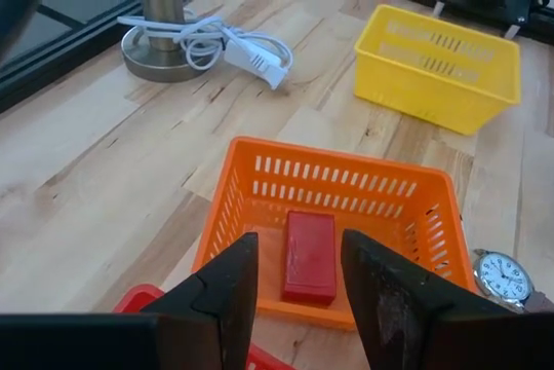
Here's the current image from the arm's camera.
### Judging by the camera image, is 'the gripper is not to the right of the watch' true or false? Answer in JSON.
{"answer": "true"}

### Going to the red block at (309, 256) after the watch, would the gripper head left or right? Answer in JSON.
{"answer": "left"}

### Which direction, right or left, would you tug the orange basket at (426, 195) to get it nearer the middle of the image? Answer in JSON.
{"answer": "left"}

